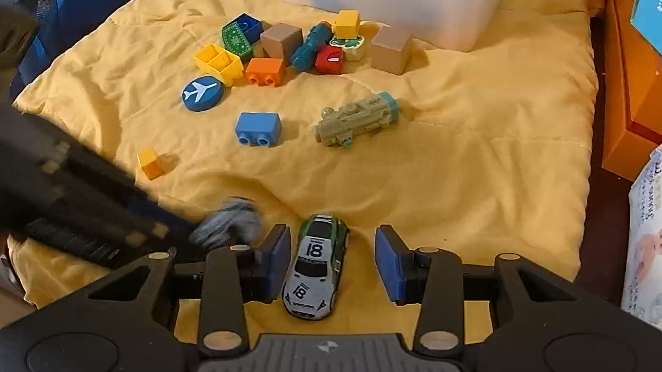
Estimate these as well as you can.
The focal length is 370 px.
Looking at the picture, would you say the olive toy train at (x=358, y=119) is left or right of the yellow cube at (x=152, y=163)?
=> Right.
If the olive toy train at (x=358, y=119) were picked up and set down at the silver car at (x=234, y=220), which way would it have moved across the image: left or right?
=> Left.
Using the blue aeroplane disc at (x=203, y=93) as the anchor, say whether the olive toy train at (x=358, y=119) is right or left of it in the image.
=> Right.
Is the olive toy train at (x=358, y=119) narrow enough to fit between the fingers when they open to 2 in? Reply YES or NO.
=> YES.
Which is true of the blue aeroplane disc at (x=203, y=93) compared with the silver car at (x=234, y=220): it is farther from the camera, or it is closer to the camera?
=> Farther.
For grasp planning: is the width of the blue brick at (x=259, y=128) more than 0.8 in? Reply YES or NO.
=> YES.
